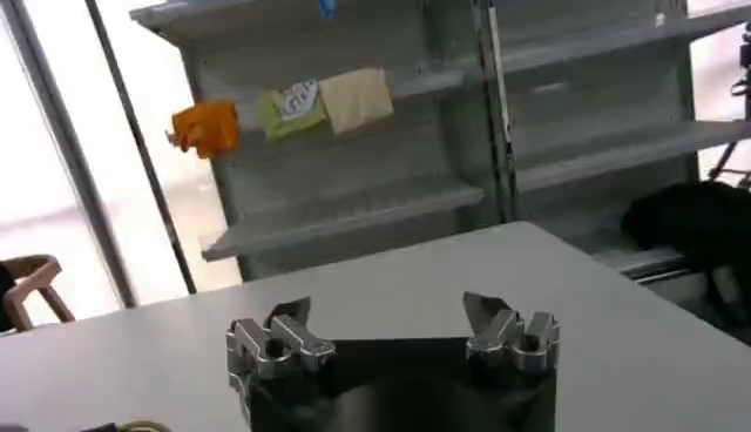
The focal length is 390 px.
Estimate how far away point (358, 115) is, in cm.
114.0
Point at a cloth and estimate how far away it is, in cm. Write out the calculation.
Pixel: (207, 125)
Edges: (175, 134), (238, 126)
Span in the image = √((238 − 175)² + (134 − 126)²) = 64 px
Actual span ≈ 18.7 cm
Distance from the camera = focal length × actual span / span in the image = 390 × 18.7 / 64 = 114.0 cm
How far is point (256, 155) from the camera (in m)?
1.512
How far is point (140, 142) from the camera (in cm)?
103.6
